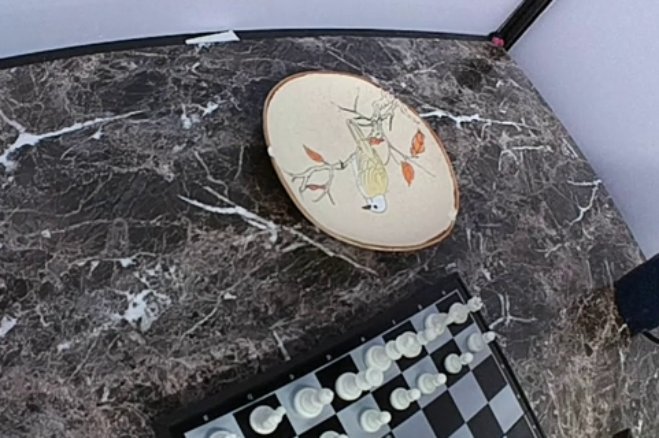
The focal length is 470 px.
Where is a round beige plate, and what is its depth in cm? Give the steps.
Position in the image: (359, 162)
Edge pixels: (279, 83), (437, 240)
Span in the image = √((437 - 279)² + (240 - 83)²) = 223 px
Physical span ≈ 19.9 cm
Distance = focal length × physical span / span in the image = 470 × 19.9 / 223 = 41.9 cm
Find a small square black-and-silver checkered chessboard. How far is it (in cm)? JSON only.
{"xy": [474, 426], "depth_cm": 32.2}
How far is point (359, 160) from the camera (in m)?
0.424
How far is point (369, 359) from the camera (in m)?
0.314
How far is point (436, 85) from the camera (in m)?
0.563
